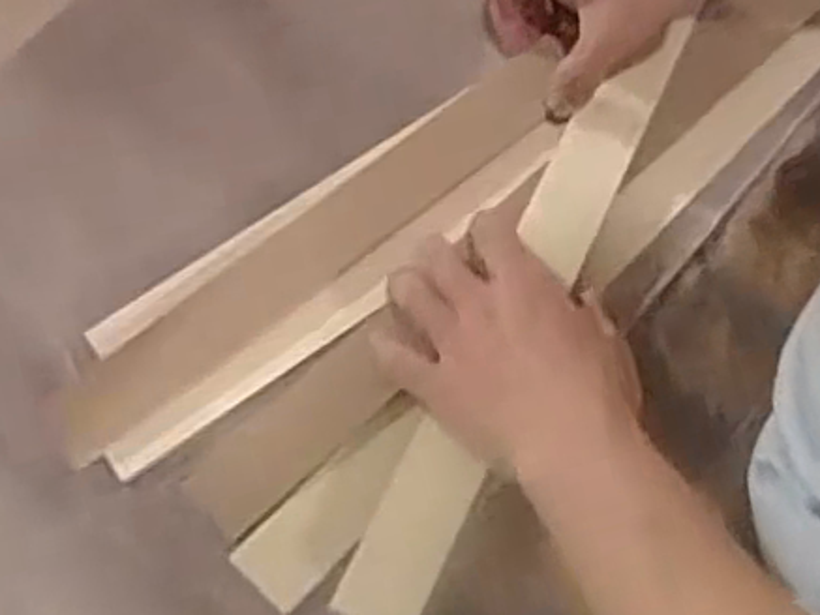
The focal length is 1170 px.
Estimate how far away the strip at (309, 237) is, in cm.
62.0
